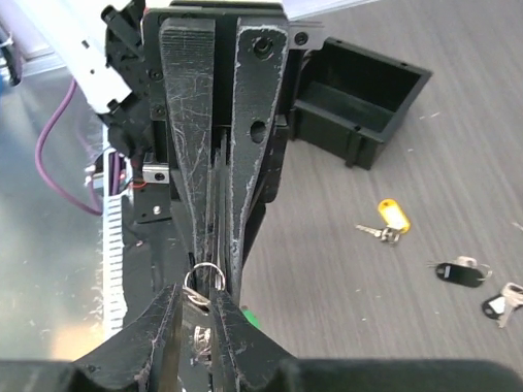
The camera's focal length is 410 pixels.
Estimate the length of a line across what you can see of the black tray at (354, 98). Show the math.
True span ≈ 13.1 cm
Edge pixels: (324, 148), (377, 53)
Span in the image = √((377 − 324)² + (148 − 53)²) = 109 px
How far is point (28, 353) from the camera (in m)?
0.52
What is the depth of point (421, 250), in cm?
47.5
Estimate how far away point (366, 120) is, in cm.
55.7
